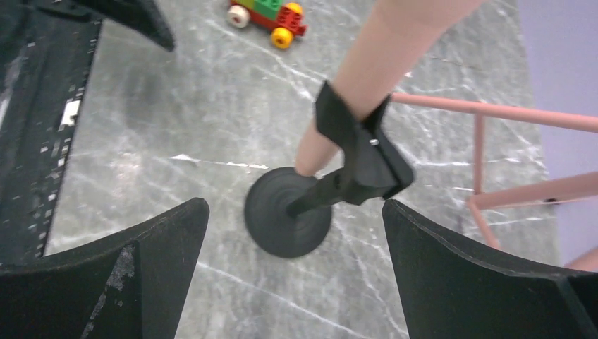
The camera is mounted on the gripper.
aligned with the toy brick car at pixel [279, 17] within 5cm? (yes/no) no
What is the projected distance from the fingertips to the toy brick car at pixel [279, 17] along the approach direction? Roughly 339mm.
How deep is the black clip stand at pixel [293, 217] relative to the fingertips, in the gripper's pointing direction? That'd be 108mm.
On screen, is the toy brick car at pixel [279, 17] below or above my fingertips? In the photo, the toy brick car at pixel [279, 17] is above the fingertips.
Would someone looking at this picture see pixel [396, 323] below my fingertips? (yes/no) Yes.
